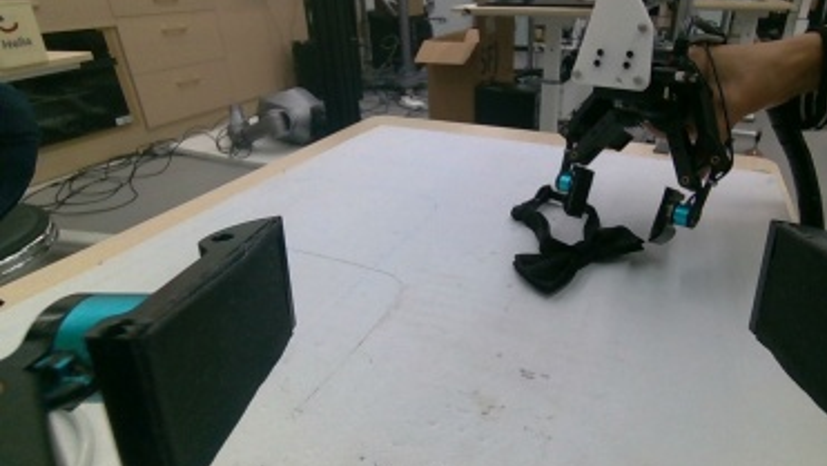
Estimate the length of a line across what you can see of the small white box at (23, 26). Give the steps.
Real span: about 15.8 cm
Endpoints: (23, 1), (23, 65)
Apparent span = 65 - 1 = 64 px
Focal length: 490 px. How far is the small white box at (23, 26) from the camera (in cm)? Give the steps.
Distance = focal length * real span / apparent span = 490 * 15.8 / 64 = 121.0 cm
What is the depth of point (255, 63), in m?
3.106
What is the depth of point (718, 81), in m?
0.333
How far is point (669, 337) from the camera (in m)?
0.295
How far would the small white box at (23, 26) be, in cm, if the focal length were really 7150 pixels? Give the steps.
Distance = focal length * real span / apparent span = 7150 * 15.8 / 64 = 1765.2 cm
